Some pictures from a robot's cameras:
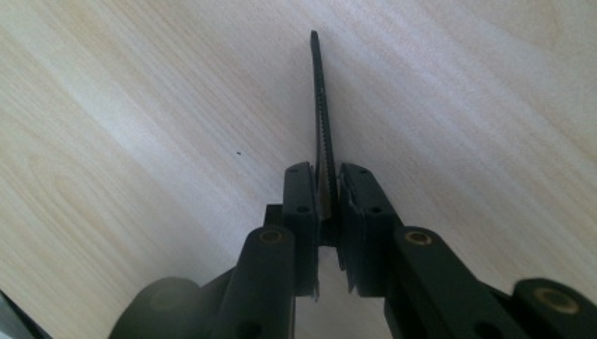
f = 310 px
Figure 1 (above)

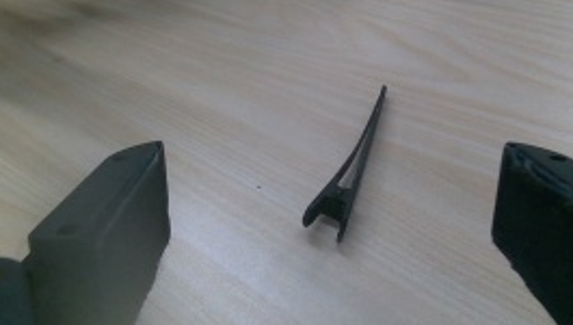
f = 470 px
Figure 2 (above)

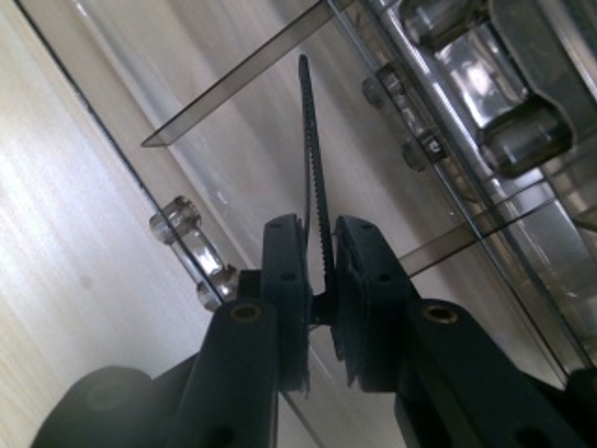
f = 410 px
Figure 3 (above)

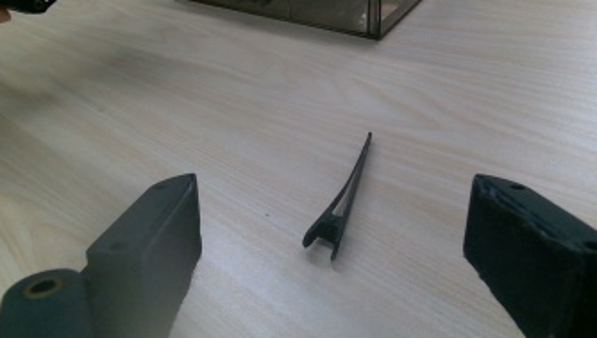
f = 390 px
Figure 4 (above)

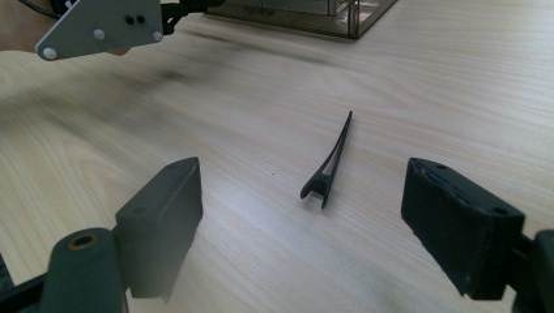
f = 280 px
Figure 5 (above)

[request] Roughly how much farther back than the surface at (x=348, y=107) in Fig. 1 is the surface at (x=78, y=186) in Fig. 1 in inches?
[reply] 1.1 inches
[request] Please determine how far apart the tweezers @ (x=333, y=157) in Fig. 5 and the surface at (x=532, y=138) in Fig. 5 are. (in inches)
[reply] 4.6 inches
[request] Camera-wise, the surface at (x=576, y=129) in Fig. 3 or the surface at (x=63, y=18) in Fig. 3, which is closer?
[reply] the surface at (x=576, y=129) in Fig. 3
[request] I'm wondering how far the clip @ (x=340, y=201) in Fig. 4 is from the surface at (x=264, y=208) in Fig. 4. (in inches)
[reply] 1.4 inches
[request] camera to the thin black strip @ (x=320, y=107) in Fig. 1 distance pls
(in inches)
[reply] 4.0 inches
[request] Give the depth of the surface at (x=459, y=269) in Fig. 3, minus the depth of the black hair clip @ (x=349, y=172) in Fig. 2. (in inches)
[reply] -1.1 inches
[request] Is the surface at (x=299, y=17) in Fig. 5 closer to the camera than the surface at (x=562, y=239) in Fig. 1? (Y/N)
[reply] N
